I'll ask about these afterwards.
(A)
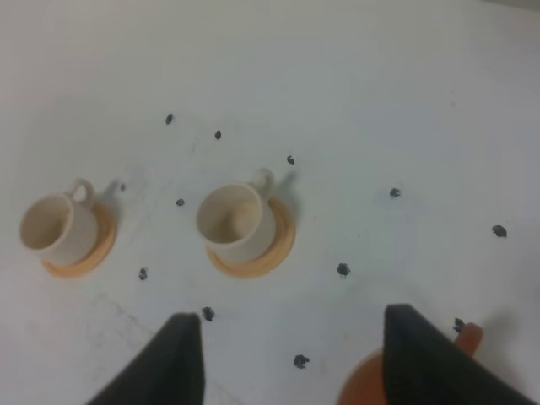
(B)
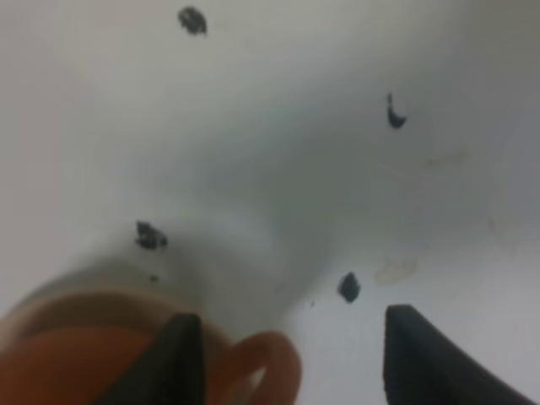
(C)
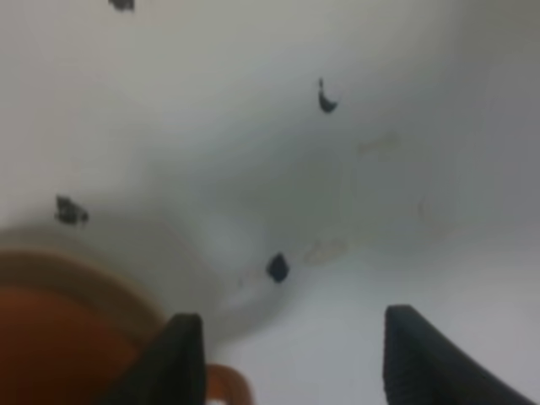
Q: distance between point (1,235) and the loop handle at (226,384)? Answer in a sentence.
The estimated distance from the loop handle at (226,384) to point (1,235) is 8.8 centimeters.
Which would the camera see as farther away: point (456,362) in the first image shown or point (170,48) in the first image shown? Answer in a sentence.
Given point (456,362) in the first image shown and point (170,48) in the first image shown, the farther one from the lens is point (170,48) in the first image shown.
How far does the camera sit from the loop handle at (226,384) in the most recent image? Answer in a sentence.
From the lens, the loop handle at (226,384) in the most recent image is about 17.4 centimeters away.
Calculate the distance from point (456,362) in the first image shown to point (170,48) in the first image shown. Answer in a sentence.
The segment joining point (456,362) in the first image shown and point (170,48) in the first image shown has a length of 50.3 centimeters.
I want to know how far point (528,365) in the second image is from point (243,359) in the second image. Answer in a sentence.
The actual distance between point (528,365) in the second image and point (243,359) in the second image is close to 10.0 centimeters.
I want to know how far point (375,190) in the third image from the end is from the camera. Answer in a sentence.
Along the camera's viewing axis, point (375,190) in the third image from the end is 39.8 centimeters out.
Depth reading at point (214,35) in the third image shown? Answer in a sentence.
The depth of point (214,35) in the third image shown is 16.8 centimeters.
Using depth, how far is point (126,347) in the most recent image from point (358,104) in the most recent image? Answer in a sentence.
Point (126,347) in the most recent image and point (358,104) in the most recent image are 11.1 centimeters apart.
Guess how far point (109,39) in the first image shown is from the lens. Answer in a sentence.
Seen from the camera, point (109,39) in the first image shown lies at a depth of 57.3 centimeters.
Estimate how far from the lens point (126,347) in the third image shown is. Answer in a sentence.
The camera's distance to point (126,347) in the third image shown comes out to 17.0 centimeters.
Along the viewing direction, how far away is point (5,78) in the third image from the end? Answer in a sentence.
From the lens, point (5,78) in the third image from the end is about 59.9 centimeters away.
